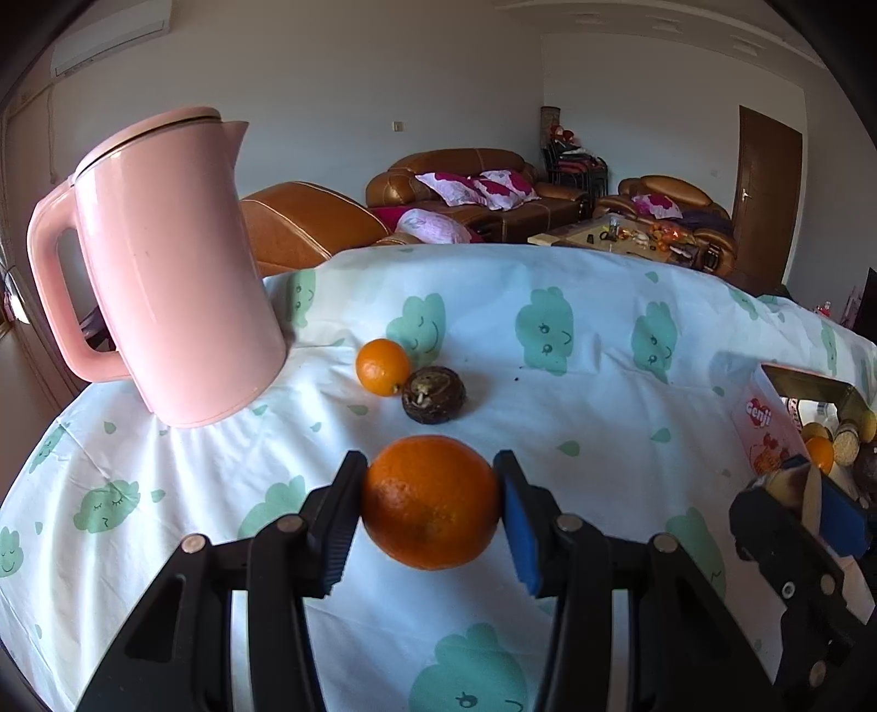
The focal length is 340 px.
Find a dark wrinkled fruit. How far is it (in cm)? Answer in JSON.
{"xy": [433, 395], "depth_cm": 19.1}
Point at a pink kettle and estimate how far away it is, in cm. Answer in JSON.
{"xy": [169, 274], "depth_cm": 15.3}
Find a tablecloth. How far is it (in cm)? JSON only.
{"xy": [576, 395], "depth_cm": 20.8}
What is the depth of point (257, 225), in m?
1.040
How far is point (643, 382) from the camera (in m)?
0.201
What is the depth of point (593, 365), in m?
0.222
